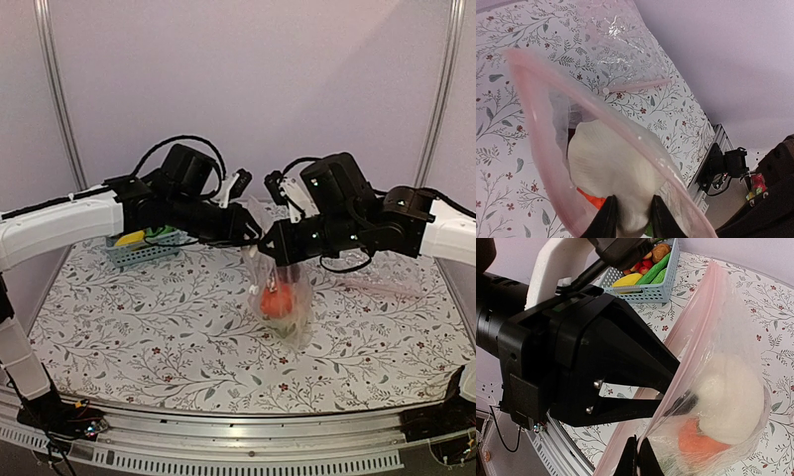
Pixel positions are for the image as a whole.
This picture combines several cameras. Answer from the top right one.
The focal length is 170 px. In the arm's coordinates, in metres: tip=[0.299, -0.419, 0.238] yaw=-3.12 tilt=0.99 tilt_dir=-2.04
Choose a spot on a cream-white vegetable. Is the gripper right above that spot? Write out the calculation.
Cream-white vegetable: pixel (610, 163)
Spot straight below the gripper: (633, 202)
Offset right in the picture ≈ -0.007 m
Offset up in the picture ≈ 0.025 m
Picture right, in the arm's axes = (cos(yaw), sin(yaw)) = (cos(-3.12), sin(-3.12)) = (-1.000, -0.022)
Picture up, in the arm's axes = (-sin(yaw), cos(yaw)) = (0.022, -1.000)
Move = offset right × picture right + offset up × picture up = -0.007 × (-1.000, -0.022) + 0.025 × (0.022, -1.000) = (0.008, -0.025) m
Target = tip + move = (0.299, -0.419) + (0.008, -0.025) = (0.307, -0.444) m
Distance to move = √(0.008² + (-0.025)²) = 0.026 m
Lined up (within 0.02 m)? 0.026 ≥ 0.02, so no
